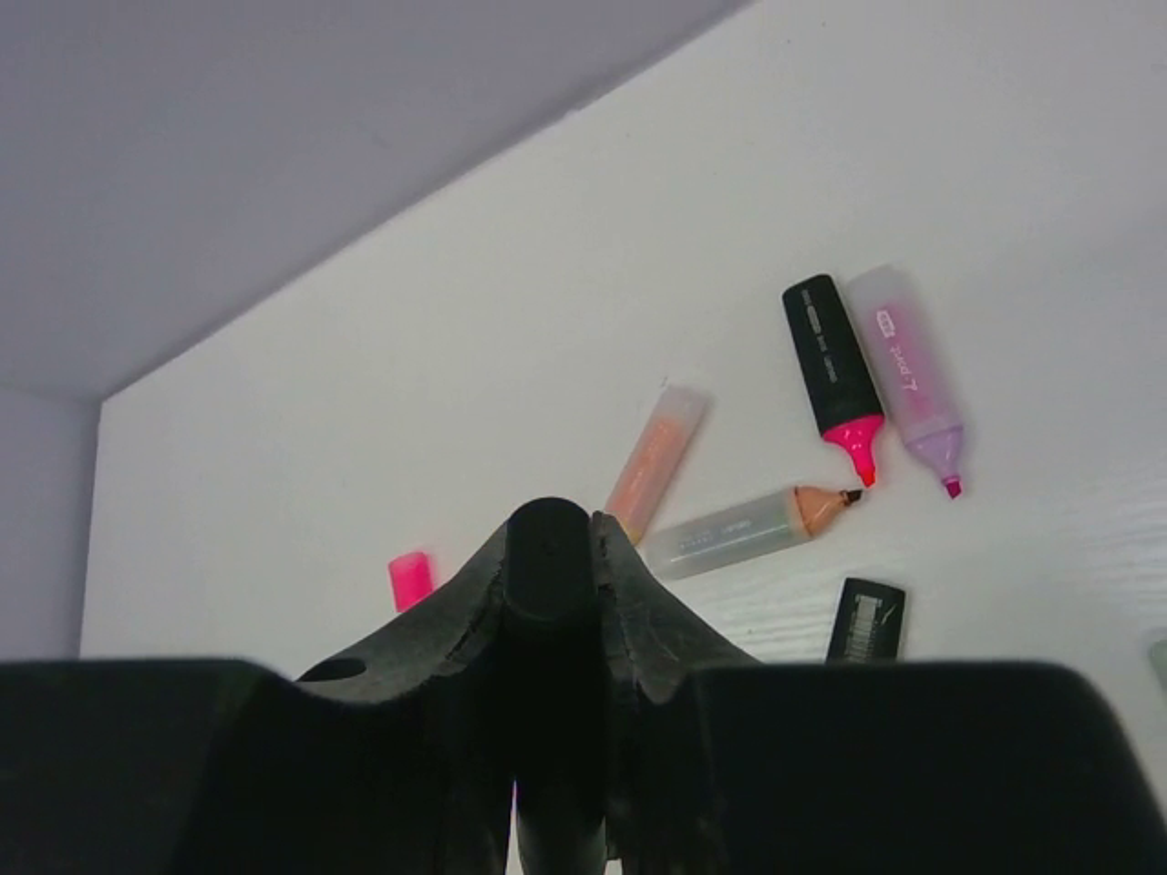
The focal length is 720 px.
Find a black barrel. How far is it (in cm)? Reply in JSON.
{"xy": [867, 620], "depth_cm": 28.3}
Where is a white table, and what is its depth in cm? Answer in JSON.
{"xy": [456, 363], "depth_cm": 46.3}
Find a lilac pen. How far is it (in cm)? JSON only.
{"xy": [907, 374], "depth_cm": 30.4}
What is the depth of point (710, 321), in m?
0.36
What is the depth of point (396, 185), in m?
0.49
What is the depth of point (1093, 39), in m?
0.29
